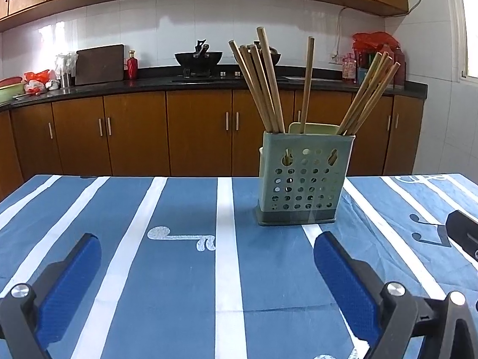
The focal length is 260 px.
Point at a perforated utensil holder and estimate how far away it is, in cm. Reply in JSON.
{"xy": [304, 169], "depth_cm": 34.5}
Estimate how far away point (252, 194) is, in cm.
47.1
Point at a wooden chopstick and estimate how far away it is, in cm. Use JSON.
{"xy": [266, 55], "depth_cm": 24.1}
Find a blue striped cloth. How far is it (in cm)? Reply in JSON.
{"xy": [208, 320], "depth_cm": 22.2}
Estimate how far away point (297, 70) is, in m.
1.924
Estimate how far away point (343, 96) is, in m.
1.453
